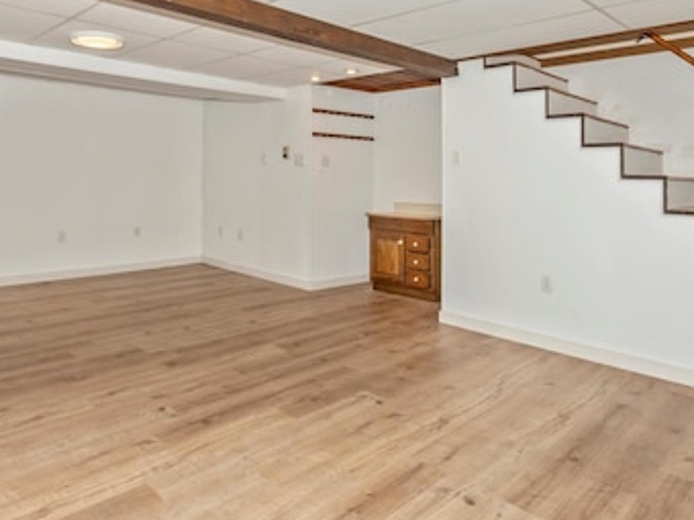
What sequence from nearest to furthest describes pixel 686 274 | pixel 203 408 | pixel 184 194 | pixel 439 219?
pixel 203 408, pixel 686 274, pixel 439 219, pixel 184 194

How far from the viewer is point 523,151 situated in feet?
13.8

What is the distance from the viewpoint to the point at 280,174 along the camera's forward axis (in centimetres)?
627

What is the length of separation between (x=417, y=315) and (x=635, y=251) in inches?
76.2

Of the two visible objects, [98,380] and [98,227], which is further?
[98,227]

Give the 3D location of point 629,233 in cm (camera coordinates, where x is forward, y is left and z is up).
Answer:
(380, -195, 21)

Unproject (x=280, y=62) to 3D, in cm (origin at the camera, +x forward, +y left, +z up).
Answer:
(454, 61, 180)

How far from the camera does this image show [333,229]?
246 inches

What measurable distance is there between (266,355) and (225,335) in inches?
23.4

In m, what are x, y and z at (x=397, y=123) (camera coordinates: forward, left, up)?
(6.36, -0.60, 1.70)

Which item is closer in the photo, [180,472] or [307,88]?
[180,472]

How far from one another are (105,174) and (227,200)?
1.58m

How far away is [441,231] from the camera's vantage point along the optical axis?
200 inches

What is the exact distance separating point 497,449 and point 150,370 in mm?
2177

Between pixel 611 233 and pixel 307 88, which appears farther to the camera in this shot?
pixel 307 88

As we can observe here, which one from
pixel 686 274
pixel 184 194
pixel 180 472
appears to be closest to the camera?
pixel 180 472

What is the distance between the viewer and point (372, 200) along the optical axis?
669cm

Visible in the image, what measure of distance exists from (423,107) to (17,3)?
170 inches

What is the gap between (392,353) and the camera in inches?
157

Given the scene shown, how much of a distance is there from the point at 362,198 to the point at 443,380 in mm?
3417

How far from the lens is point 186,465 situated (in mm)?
2428

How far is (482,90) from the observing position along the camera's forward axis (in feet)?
14.4

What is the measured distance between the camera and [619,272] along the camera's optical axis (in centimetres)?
388
